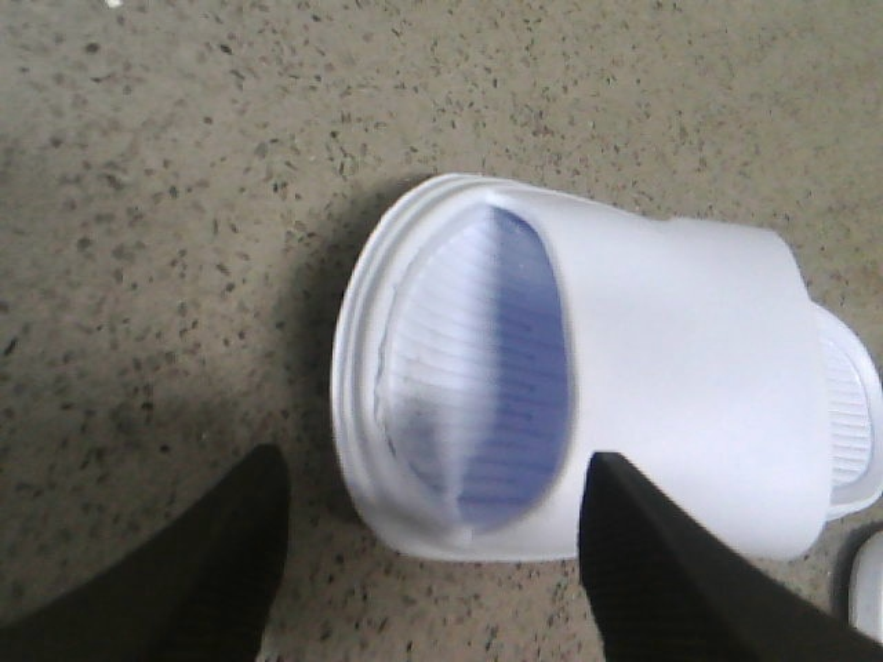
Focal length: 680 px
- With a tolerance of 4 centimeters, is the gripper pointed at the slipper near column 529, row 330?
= Yes.
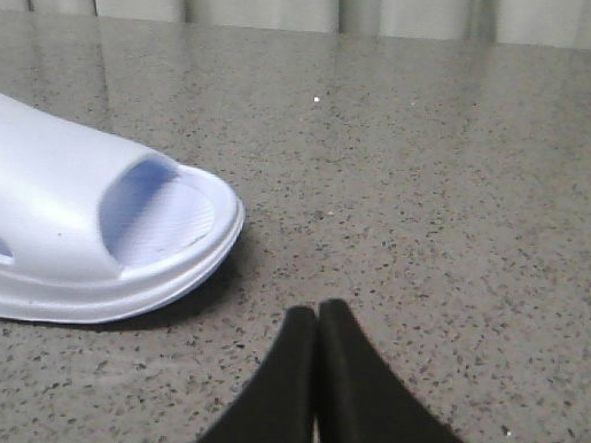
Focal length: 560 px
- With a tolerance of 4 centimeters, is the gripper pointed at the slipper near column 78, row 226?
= No.
